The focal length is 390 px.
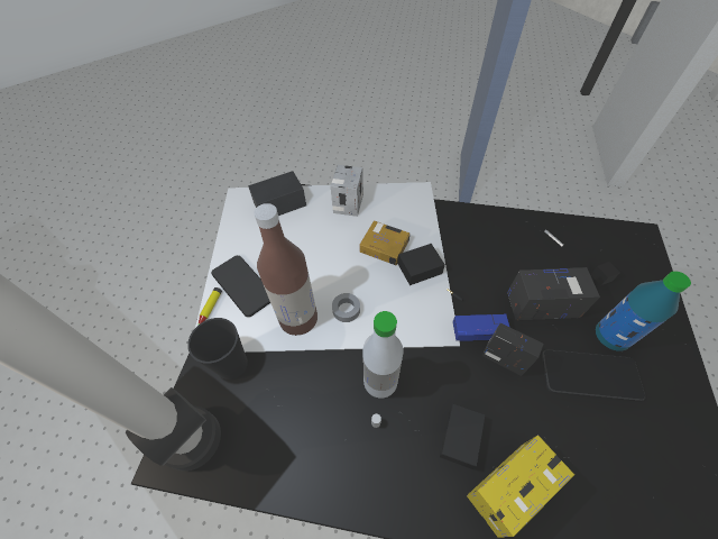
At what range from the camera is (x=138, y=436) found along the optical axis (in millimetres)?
525

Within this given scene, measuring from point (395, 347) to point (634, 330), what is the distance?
0.425m

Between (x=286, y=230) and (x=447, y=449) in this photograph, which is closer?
(x=447, y=449)

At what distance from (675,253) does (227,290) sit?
6.792 feet

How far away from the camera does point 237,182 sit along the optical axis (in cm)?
219.6

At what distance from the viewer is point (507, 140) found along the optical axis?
2356mm

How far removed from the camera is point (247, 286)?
80.3 centimetres

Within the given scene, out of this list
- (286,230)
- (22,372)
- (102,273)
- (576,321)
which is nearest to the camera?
(22,372)

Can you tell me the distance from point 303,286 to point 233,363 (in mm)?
172

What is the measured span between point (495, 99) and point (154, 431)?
1605 millimetres

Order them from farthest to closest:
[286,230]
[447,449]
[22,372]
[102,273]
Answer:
[102,273] > [286,230] > [447,449] > [22,372]

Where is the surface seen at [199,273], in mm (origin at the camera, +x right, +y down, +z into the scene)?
(-752, 18, 1850)

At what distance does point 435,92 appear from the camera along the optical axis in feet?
8.718

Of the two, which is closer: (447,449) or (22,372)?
(22,372)

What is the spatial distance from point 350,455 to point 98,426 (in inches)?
51.30

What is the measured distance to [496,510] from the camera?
1.703ft

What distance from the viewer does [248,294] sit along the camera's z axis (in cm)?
79.2

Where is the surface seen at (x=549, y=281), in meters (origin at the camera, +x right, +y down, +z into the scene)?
(0.346, 0.021, 0.716)

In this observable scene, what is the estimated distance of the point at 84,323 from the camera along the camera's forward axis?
1.709 meters

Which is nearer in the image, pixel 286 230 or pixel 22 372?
pixel 22 372

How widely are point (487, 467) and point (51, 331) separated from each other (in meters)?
0.602

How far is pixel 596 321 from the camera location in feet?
2.480

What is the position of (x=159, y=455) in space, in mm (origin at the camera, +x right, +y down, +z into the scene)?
(-268, 250, 529)
